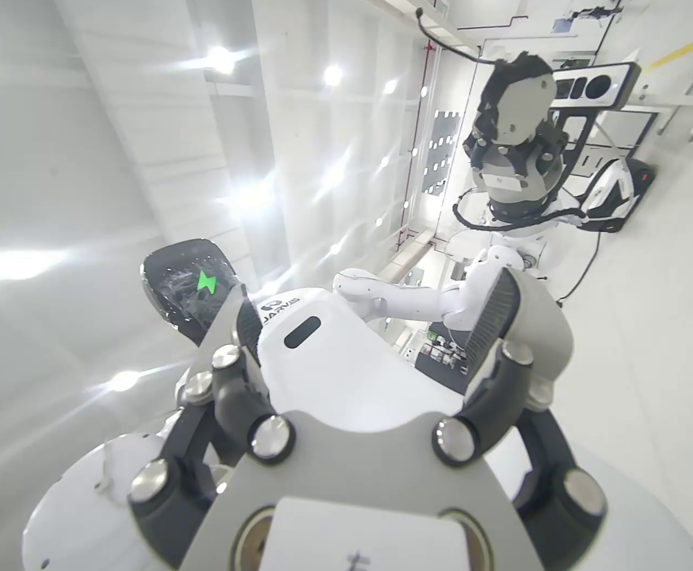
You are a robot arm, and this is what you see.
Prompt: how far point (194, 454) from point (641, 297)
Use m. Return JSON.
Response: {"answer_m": 2.50}

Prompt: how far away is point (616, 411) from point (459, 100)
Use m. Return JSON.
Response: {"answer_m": 7.81}

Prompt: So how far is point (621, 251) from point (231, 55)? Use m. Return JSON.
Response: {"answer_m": 5.66}

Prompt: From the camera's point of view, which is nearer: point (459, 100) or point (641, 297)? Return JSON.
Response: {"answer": "point (641, 297)"}

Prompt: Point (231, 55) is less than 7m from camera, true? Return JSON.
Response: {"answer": true}

